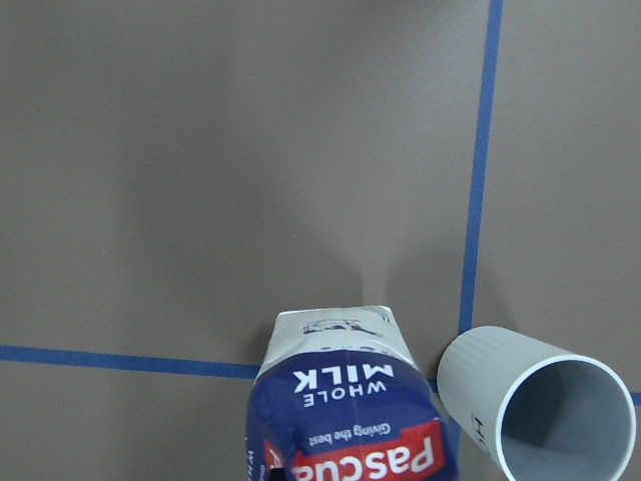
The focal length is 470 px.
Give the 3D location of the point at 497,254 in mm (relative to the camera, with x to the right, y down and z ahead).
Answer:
(129, 8, 342)

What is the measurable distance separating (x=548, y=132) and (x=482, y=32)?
88 mm

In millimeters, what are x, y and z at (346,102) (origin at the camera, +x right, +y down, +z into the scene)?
(18, -98, 326)

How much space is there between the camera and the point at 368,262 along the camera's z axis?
332 millimetres

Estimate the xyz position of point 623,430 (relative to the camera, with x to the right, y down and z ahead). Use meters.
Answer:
(0.171, 0.106, 0.262)

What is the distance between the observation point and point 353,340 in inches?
7.91

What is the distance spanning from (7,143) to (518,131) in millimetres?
352

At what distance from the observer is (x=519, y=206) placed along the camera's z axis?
0.343 metres

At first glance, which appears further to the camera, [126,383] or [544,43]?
[544,43]

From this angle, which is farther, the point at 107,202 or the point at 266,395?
the point at 107,202

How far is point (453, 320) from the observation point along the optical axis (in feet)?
1.115

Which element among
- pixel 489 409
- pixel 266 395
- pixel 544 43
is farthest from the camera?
pixel 544 43

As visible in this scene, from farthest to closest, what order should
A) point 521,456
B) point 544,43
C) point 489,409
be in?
1. point 544,43
2. point 521,456
3. point 489,409

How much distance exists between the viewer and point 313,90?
324 millimetres

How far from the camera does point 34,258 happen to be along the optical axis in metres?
0.307

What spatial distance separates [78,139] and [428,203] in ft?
0.795

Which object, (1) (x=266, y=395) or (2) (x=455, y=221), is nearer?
(1) (x=266, y=395)

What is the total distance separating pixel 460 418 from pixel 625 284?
0.571 ft

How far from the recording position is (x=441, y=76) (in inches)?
13.12

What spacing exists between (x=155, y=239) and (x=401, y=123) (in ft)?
0.618

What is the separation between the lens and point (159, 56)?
1.023 feet

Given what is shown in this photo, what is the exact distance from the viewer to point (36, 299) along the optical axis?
0.308 meters

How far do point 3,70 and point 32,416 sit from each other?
0.229 metres
